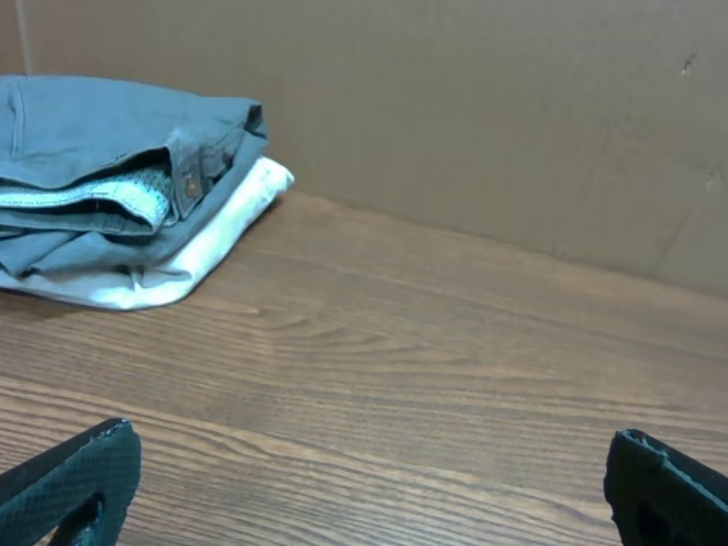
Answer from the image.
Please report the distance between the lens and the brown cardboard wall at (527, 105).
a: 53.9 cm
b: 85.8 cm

a

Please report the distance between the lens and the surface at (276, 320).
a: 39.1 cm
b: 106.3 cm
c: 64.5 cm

a

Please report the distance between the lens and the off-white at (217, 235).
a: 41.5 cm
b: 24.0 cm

a

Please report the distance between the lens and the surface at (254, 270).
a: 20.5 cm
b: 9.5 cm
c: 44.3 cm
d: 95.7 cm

c

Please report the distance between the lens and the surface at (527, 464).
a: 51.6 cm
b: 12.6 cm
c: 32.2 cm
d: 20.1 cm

c

